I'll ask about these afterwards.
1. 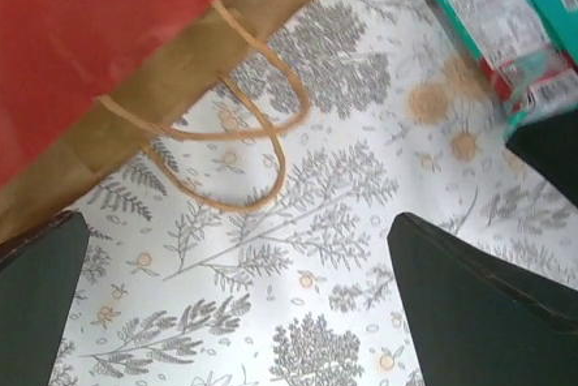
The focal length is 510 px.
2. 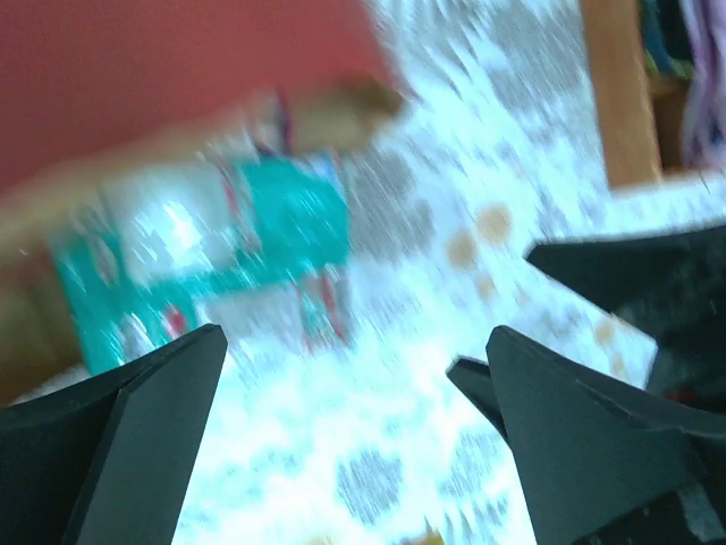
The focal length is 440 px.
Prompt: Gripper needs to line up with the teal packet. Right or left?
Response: left

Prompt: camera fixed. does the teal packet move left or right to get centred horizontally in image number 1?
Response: left

